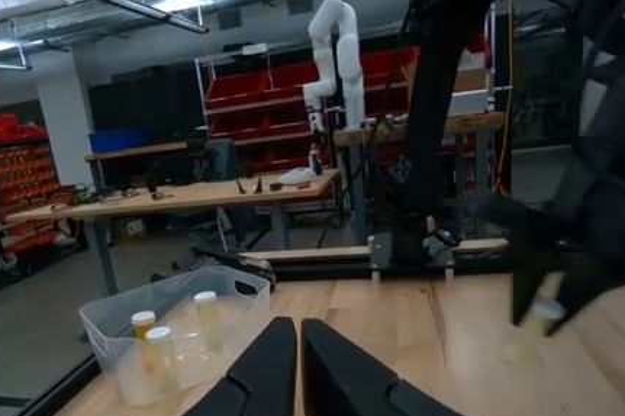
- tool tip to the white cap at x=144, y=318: 17.7 inches
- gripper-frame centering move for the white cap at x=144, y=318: left by 5.7 inches / down by 7.3 inches
